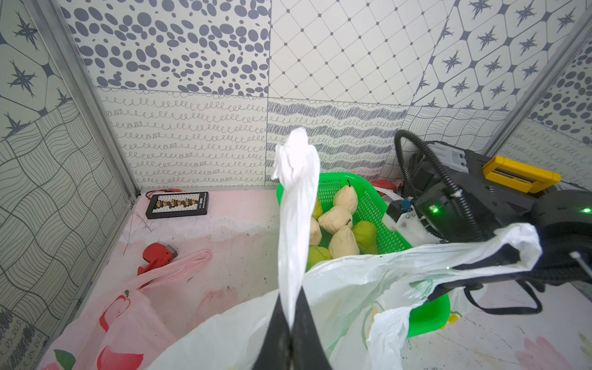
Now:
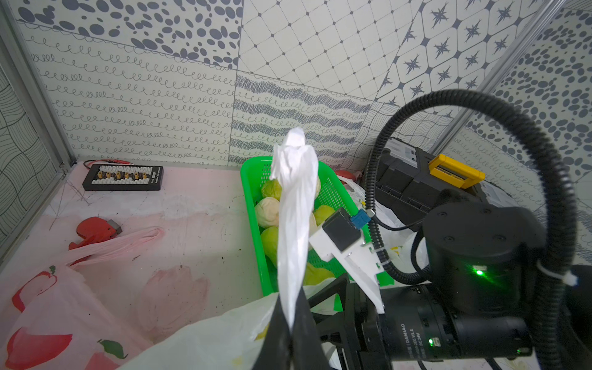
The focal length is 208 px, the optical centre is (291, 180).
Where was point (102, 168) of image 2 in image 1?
[159, 198]
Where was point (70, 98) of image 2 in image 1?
[134, 141]
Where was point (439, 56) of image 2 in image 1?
[484, 47]
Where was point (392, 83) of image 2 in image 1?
[430, 85]
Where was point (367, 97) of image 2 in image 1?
[402, 103]
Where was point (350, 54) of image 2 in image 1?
[379, 63]
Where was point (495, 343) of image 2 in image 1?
moved
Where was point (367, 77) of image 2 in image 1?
[400, 83]
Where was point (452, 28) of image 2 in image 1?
[498, 15]
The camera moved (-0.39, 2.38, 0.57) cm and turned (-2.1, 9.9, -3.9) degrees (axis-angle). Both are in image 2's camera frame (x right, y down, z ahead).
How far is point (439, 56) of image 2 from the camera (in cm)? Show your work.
Match in image 1: (484, 47)
Lens distortion: small, but non-square pixels can throw off triangulation
Depth by eye ~ 60.2 cm
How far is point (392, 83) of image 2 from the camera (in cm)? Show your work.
Match in image 1: (430, 85)
Lens distortion: small, but non-square pixels can throw off triangulation
Depth by eye ~ 62.0 cm
